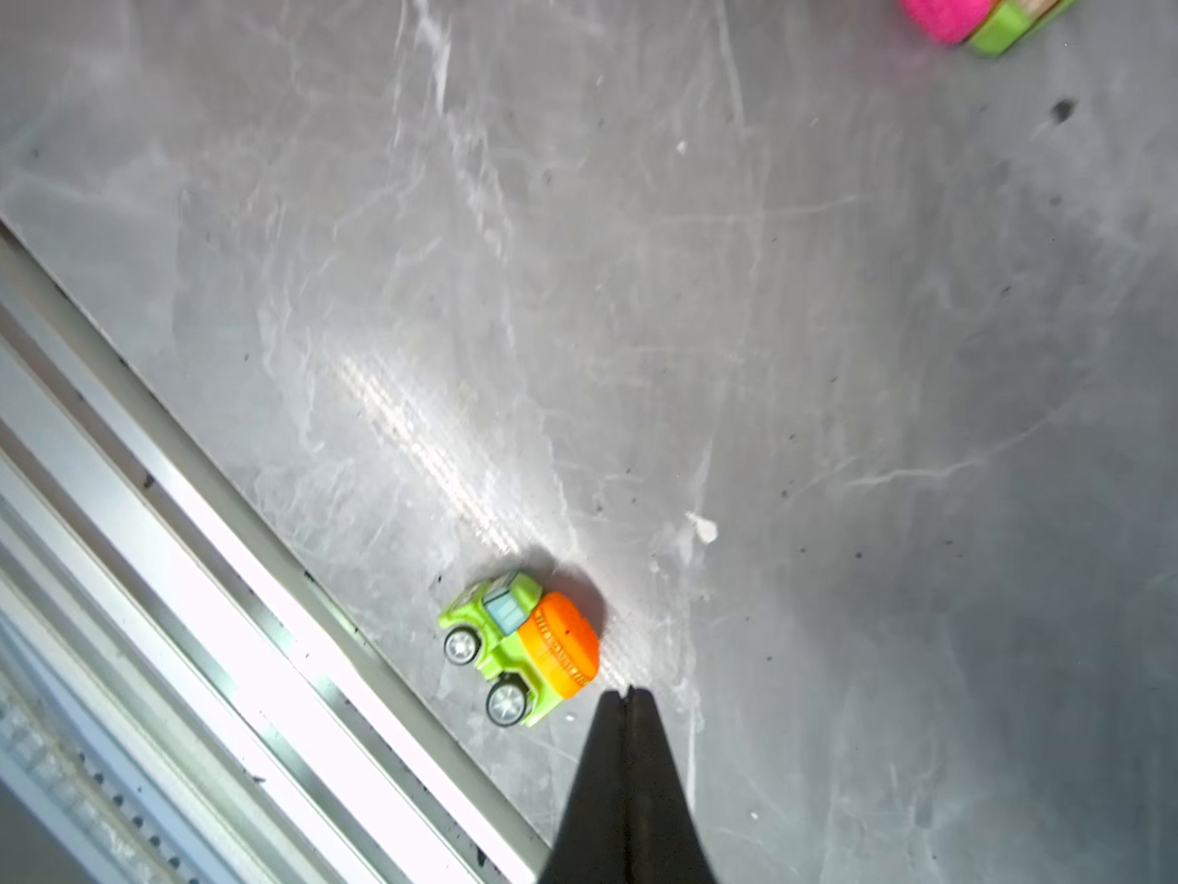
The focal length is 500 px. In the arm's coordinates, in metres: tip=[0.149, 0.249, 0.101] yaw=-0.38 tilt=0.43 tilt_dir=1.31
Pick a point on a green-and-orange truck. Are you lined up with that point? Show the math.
Green-and-orange truck: pixel (524, 650)
Where the gripper would land: (632, 564)
Error right in the image ~ -0.034 m
Error up in the image ~ -0.019 m
Image right, in the arm's axes = (cos(yaw), sin(yaw)) = (cos(-0.38), sin(-0.38)) = (0.929, -0.371)
Image up, in the arm's axes = (-sin(yaw), cos(yaw)) = (0.371, 0.929)
Move = error right * image right + error up * image up = -0.034 * (0.929, -0.371) + (-0.019) * (0.371, 0.929) = (-0.039, -0.005) m
New position = tip + move = (0.149, 0.249) + (-0.039, -0.005) = (0.110, 0.244) m
Distance to move = sqrt((-0.039)**2 + (-0.005)**2) = 0.039 m
Lined up (within 0.02 m)? 0.039 >= 0.02, so no
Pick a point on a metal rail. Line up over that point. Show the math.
Metal rail: pixel (161, 539)
Where the gripper would land: (632, 564)
Error right in the image ~ -0.180 m
Error up in the image ~ 0.007 m
Image right, in the arm's axes = (cos(yaw), sin(yaw)) = (cos(-0.38), sin(-0.38)) = (0.929, -0.371)
Image up, in the arm's axes = (-sin(yaw), cos(yaw)) = (0.371, 0.929)
Move = error right * image right + error up * image up = -0.180 * (0.929, -0.371) + 0.007 * (0.371, 0.929) = (-0.165, 0.073) m
New position = tip + move = (0.149, 0.249) + (-0.165, 0.073) = (-0.016, 0.322) m
Distance to move = sqrt((-0.165)**2 + 0.073**2) = 0.180 m
Lined up before moving (within 0.02 m)? 0.180 >= 0.02, so no
